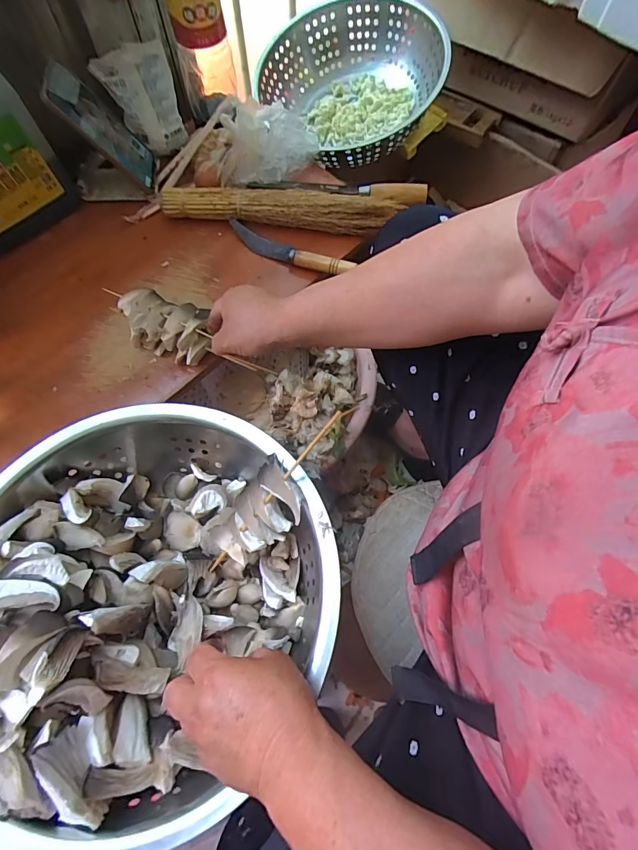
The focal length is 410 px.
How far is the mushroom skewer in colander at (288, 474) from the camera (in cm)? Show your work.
Opposite edges: (353, 405), (209, 570)
Physical span ≈ 22.1 cm
Apparent span = √((353 − 209)² + (570 − 405)²) = 219 px
Distance = focal length × physical span / apparent span = 410 × 22.1 / 219 = 41.4 cm
